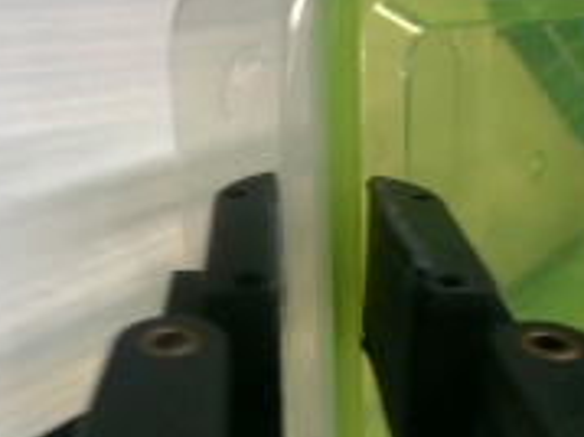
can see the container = true
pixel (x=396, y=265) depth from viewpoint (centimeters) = 9.4
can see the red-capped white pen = false
